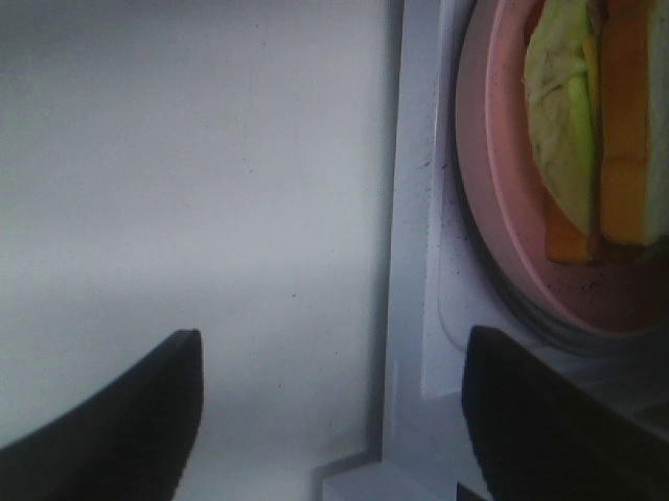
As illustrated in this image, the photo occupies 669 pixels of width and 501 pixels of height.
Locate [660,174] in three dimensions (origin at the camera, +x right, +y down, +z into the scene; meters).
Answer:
(0.141, -0.024, 0.229)

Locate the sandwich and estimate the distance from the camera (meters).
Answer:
[585,114], 0.246 meters

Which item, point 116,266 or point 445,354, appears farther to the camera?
point 445,354

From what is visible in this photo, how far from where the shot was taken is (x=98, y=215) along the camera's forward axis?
0.705 feet

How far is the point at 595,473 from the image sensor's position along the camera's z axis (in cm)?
6.9

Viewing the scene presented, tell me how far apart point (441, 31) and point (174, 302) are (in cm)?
17.0

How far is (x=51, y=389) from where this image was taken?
21.0 cm

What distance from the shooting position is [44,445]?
7.2 cm

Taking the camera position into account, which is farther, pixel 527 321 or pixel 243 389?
pixel 527 321

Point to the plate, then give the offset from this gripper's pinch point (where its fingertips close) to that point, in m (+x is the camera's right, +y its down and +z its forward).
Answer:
(491, 208), offset (0.065, -0.040, 0.095)

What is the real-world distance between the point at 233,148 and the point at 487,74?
0.114 m

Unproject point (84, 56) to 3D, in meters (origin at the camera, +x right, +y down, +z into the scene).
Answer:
(-0.099, -0.069, 0.209)

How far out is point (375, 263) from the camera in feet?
0.926

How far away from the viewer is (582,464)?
7.2 cm

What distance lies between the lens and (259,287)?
0.823 feet

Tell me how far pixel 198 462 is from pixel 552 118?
0.752 feet

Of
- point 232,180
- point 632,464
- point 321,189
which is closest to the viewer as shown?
point 632,464

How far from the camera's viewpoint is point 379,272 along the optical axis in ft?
0.931

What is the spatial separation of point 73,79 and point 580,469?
0.213 meters
